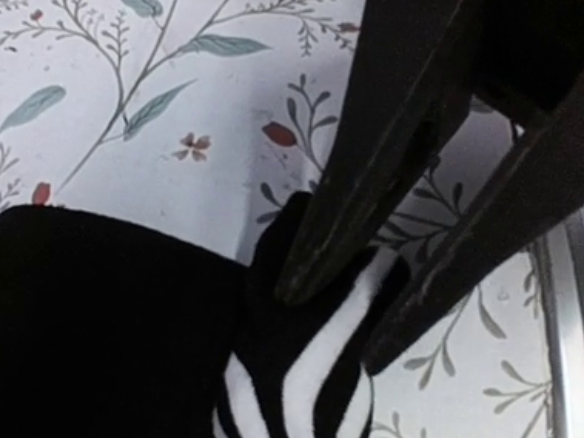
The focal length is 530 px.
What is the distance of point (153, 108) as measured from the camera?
0.502 ft

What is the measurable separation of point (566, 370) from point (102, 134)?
14.5 centimetres

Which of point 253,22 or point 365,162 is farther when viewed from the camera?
point 253,22

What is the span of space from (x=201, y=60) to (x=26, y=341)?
105 mm

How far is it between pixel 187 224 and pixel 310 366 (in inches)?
2.15

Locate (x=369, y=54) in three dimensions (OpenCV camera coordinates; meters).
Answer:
(0.014, -0.029, 0.090)

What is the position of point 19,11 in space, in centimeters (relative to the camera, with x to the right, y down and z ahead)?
(-10.6, -8.1, 17.5)

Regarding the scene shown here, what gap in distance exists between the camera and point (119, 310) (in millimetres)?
111

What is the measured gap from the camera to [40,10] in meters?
0.176

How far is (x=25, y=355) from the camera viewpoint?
0.102 metres

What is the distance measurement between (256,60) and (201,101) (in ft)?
0.085

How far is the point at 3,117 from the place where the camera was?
0.146 m

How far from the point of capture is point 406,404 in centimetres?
11.4

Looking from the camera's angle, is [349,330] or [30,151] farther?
[30,151]

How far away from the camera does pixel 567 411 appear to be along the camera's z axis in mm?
116

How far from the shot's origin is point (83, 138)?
0.145m

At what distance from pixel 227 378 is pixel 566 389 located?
0.287 ft

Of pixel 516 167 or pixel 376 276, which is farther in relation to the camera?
pixel 376 276

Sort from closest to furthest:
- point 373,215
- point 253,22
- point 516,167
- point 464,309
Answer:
point 516,167 < point 373,215 < point 464,309 < point 253,22

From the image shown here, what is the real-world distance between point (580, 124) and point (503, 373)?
0.232 feet

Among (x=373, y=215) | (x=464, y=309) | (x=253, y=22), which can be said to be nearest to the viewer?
(x=373, y=215)

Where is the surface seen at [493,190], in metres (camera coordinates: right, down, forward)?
(0.034, -0.005, 0.083)

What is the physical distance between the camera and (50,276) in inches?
4.44
